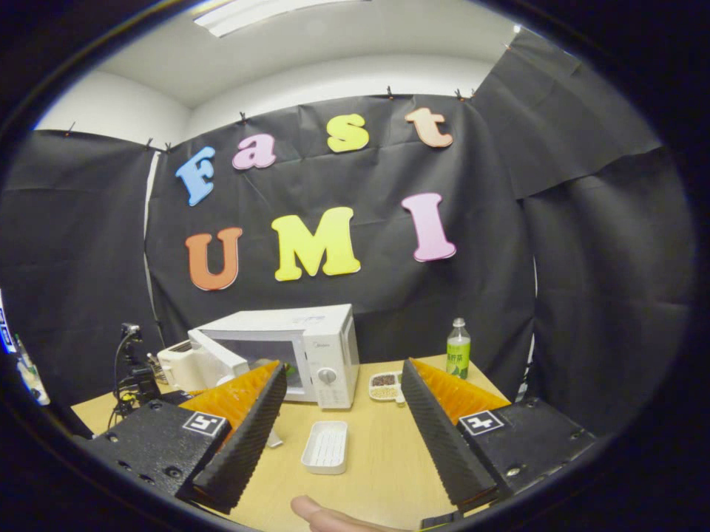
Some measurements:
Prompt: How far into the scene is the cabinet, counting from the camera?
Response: There isn't a cabinet in this view.

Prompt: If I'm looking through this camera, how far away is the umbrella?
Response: I can't see the umbrella here.

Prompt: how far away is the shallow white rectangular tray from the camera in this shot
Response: ~32.4cm.

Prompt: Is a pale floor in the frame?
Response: No.

